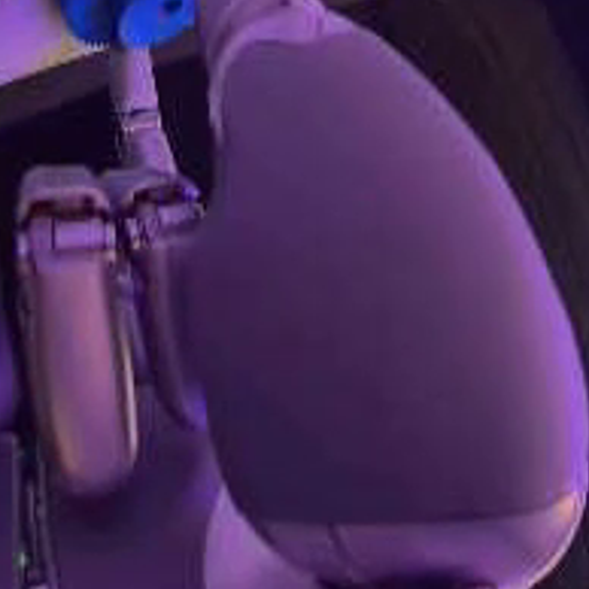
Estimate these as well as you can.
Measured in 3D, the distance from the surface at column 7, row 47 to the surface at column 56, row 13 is 2 cm.
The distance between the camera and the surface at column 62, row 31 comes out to 12 cm.
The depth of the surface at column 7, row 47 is 10 cm.
